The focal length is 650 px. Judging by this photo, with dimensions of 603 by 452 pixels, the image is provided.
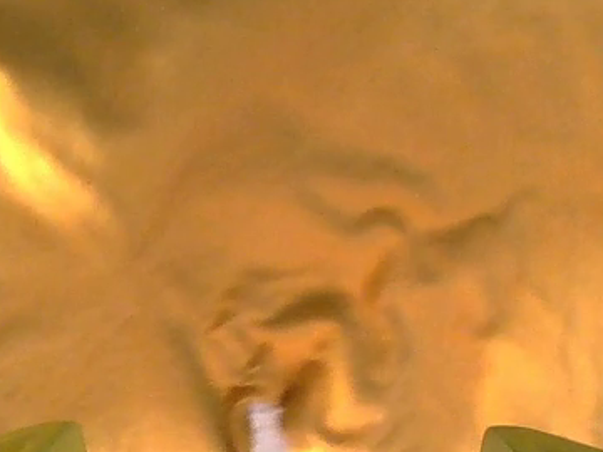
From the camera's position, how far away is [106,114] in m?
0.175

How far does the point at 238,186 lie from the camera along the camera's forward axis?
20.5 centimetres

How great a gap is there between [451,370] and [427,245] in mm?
74

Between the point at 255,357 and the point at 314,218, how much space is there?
0.055 metres

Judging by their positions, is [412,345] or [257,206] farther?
[412,345]

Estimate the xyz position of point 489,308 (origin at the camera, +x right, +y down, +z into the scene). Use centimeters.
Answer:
(8.4, 3.7, 29.7)

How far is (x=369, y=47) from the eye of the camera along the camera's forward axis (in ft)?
0.676

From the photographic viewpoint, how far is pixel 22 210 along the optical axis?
6.87 inches

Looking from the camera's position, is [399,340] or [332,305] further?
[399,340]

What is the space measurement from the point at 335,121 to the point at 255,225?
0.140 feet

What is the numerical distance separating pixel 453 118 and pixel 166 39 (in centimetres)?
11.1

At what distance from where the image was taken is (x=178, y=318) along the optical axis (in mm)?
214

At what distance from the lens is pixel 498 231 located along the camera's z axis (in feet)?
0.907

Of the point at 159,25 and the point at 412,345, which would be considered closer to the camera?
the point at 159,25

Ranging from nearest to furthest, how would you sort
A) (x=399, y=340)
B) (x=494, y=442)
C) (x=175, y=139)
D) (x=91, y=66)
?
(x=494, y=442) < (x=91, y=66) < (x=175, y=139) < (x=399, y=340)

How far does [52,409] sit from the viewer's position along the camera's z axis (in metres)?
0.207

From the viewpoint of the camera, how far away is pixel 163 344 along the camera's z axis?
8.47 inches

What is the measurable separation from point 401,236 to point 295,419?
0.083 metres

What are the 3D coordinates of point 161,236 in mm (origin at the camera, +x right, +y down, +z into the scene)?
(-43, 3, 200)

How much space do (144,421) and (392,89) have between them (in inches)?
5.59

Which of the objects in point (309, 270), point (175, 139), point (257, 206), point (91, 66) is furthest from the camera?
point (309, 270)

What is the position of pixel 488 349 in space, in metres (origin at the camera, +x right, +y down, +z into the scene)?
(0.087, 0.057, 0.309)

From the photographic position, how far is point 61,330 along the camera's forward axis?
19.7cm
